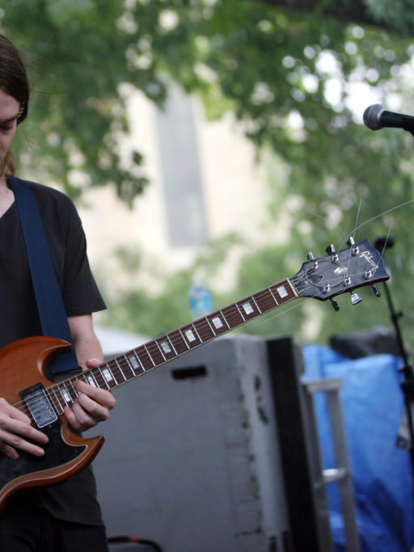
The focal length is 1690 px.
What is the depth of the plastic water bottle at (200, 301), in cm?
1045.3
